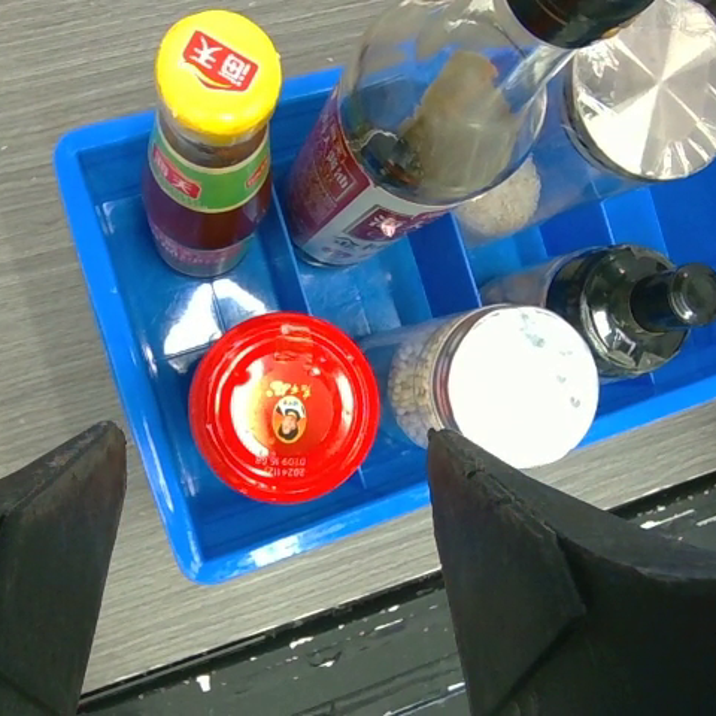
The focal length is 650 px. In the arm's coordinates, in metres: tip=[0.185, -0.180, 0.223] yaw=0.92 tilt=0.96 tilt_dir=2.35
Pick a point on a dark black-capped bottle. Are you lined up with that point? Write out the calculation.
Dark black-capped bottle: at (634, 299)
Spot straight below the gripper: (237, 428)
Offset right in the picture ≈ 0.163 m
Offset up in the picture ≈ 0.051 m
Picture right, in the arm's axes = (cos(yaw), sin(yaw)) = (cos(0.92), sin(0.92)) = (0.606, 0.796)
Picture up, in the arm's axes = (-sin(yaw), cos(yaw)) = (-0.796, 0.606)
Move = offset right · picture right + offset up · picture up = 0.163 · (0.606, 0.796) + 0.051 · (-0.796, 0.606) = (0.058, 0.161) m
Target = tip + move = (0.185, -0.180) + (0.058, 0.161) = (0.243, -0.019) m
Distance to move = √(0.058² + 0.161²) = 0.171 m
Lined up (within 0.02 m)? 0.171 ≥ 0.02, so no
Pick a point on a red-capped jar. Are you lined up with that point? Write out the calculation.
Red-capped jar: at (282, 394)
Spot straight below the gripper: (237, 428)
Offset right in the picture ≈ 0.015 m
Offset up in the picture ≈ 0.012 m
Picture right, in the arm's axes = (cos(yaw), sin(yaw)) = (cos(0.92), sin(0.92)) = (0.606, 0.796)
Picture up, in the arm's axes = (-sin(yaw), cos(yaw)) = (-0.796, 0.606)
Move = offset right · picture right + offset up · picture up = 0.015 · (0.606, 0.796) + 0.012 · (-0.796, 0.606) = (0.000, 0.019) m
Target = tip + move = (0.185, -0.180) + (0.000, 0.019) = (0.185, -0.161) m
Distance to move = √(0.000² + 0.019²) = 0.019 m
Lined up (within 0.02 m)? 0.019 < 0.02, so yes
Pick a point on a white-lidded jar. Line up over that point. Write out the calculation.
White-lidded jar: at (484, 372)
Spot straight below the gripper: (237, 428)
Offset right in the picture ≈ 0.082 m
Offset up in the picture ≈ 0.020 m
Picture right, in the arm's axes = (cos(yaw), sin(yaw)) = (cos(0.92), sin(0.92)) = (0.606, 0.796)
Picture up, in the arm's axes = (-sin(yaw), cos(yaw)) = (-0.796, 0.606)
Move = offset right · picture right + offset up · picture up = 0.082 · (0.606, 0.796) + 0.020 · (-0.796, 0.606) = (0.034, 0.077) m
Target = tip + move = (0.185, -0.180) + (0.034, 0.077) = (0.219, -0.103) m
Distance to move = √(0.034² + 0.077²) = 0.084 m
Already lined up (within 0.02 m)? 0.084 ≥ 0.02, so no
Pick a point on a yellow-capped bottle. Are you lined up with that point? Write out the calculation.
Yellow-capped bottle: at (217, 70)
Spot straight below the gripper: (237, 428)
Offset right in the picture ≈ -0.012 m
Offset up in the picture ≈ 0.092 m
Picture right, in the arm's axes = (cos(yaw), sin(yaw)) = (cos(0.92), sin(0.92)) = (0.606, 0.796)
Picture up, in the arm's axes = (-sin(yaw), cos(yaw)) = (-0.796, 0.606)
Move = offset right · picture right + offset up · picture up = -0.012 · (0.606, 0.796) + 0.092 · (-0.796, 0.606) = (-0.081, 0.046) m
Target = tip + move = (0.185, -0.180) + (-0.081, 0.046) = (0.104, -0.134) m
Distance to move = √((-0.081)² + 0.046²) = 0.093 m
Lined up (within 0.02 m)? 0.093 ≥ 0.02, so no
